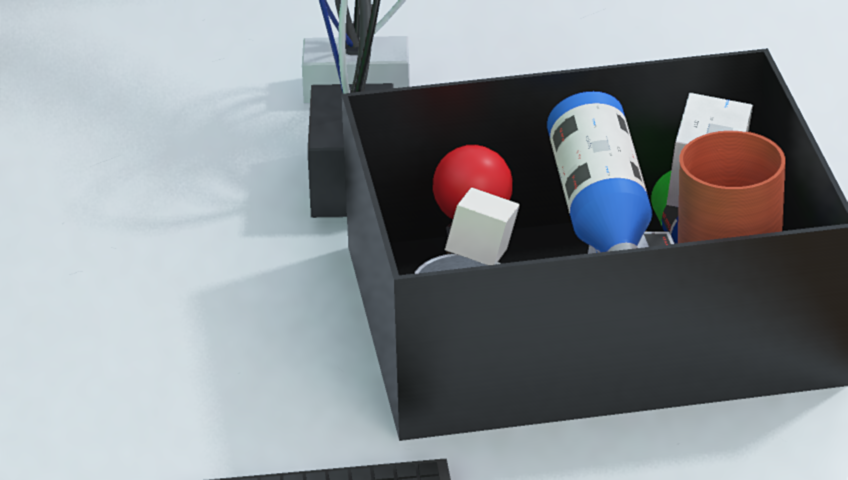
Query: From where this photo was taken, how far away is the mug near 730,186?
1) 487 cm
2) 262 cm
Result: 2
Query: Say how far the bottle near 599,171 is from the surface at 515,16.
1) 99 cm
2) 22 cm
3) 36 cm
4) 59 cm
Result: 4
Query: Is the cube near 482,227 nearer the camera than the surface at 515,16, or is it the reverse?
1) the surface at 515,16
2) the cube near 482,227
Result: 2
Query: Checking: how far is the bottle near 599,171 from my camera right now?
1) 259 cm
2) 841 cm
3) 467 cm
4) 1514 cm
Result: 1
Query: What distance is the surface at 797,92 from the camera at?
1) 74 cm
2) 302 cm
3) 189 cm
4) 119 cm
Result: 2
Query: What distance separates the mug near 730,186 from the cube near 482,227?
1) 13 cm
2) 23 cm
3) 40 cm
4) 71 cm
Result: 2
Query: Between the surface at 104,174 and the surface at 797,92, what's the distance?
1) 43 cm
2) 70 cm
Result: 2
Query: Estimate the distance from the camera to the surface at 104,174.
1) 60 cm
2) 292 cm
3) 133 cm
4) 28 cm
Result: 2
